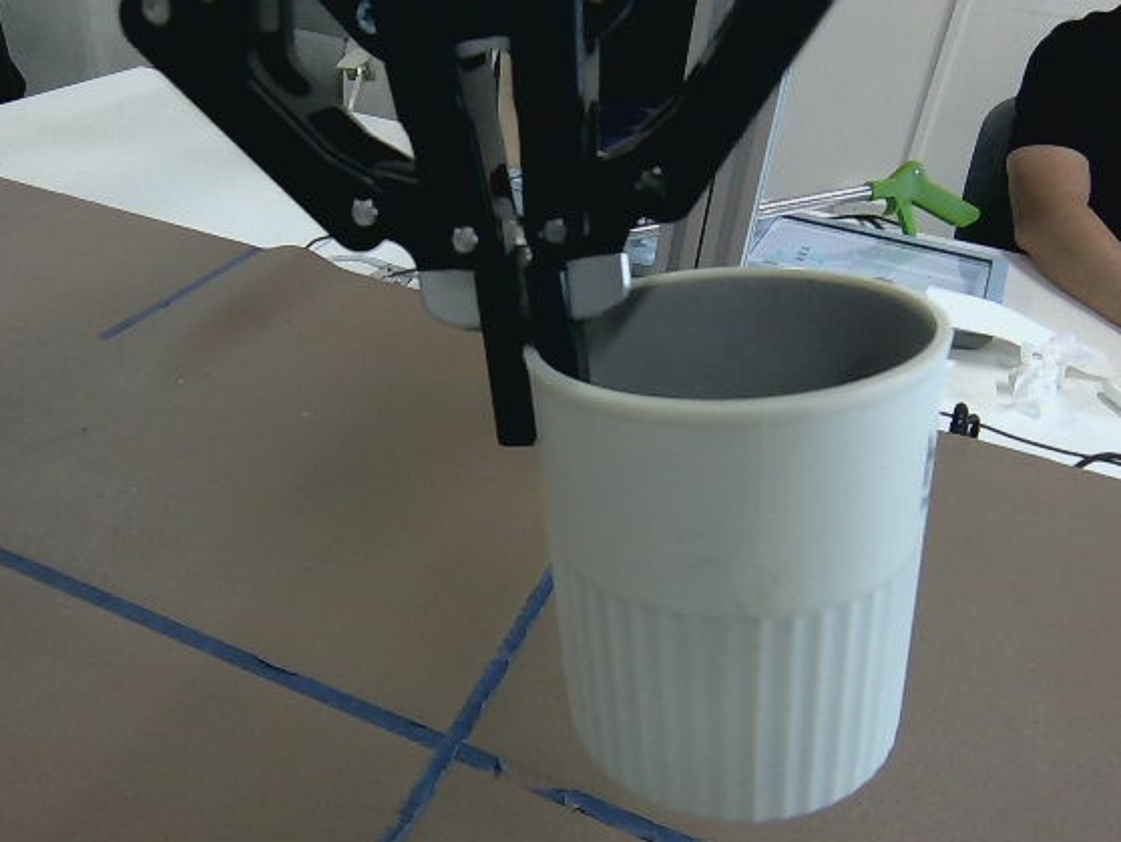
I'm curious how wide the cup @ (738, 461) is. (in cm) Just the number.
7.5

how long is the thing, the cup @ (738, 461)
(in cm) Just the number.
12.2

